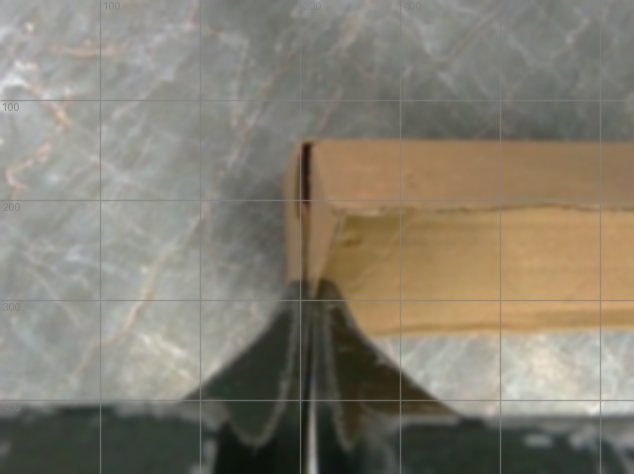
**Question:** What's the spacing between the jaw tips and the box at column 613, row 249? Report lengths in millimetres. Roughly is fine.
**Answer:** 80

